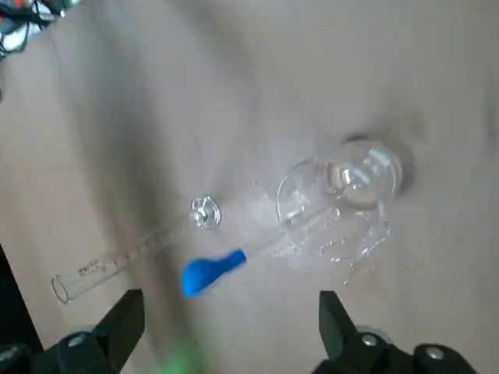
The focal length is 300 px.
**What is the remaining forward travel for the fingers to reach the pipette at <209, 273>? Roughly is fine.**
Close to 5 in.

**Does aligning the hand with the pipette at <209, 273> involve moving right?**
No

